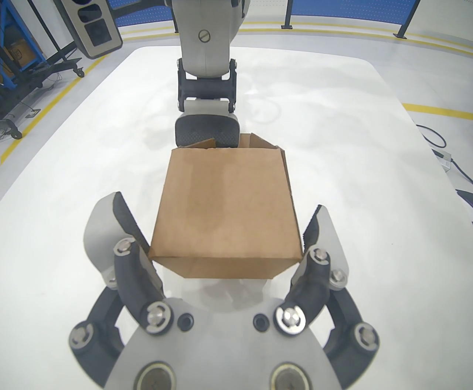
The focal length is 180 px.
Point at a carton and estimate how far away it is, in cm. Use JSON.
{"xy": [225, 207], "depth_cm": 10.4}
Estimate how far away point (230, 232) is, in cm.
9.6
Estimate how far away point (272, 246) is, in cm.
9.1
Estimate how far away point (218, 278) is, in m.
0.15
